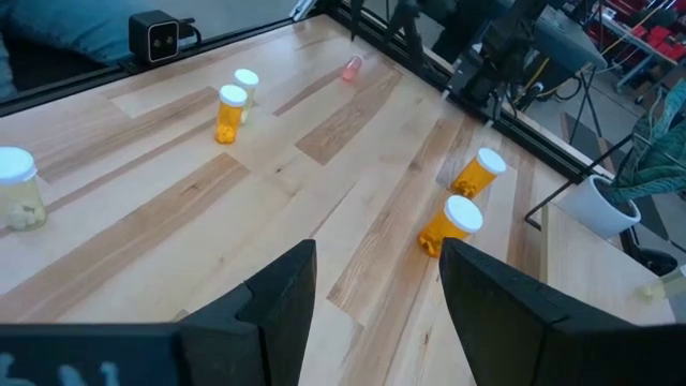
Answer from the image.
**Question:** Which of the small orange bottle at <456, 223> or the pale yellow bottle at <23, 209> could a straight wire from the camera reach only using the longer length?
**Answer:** the small orange bottle

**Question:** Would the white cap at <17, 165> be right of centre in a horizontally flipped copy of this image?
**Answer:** yes

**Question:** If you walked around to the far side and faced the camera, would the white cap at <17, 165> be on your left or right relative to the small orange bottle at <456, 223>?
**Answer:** right

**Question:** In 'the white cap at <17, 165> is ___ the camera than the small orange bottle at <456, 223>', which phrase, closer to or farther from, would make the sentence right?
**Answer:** closer to

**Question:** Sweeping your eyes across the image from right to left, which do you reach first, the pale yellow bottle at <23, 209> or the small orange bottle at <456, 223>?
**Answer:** the small orange bottle

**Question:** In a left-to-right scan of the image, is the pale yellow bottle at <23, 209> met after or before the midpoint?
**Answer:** before

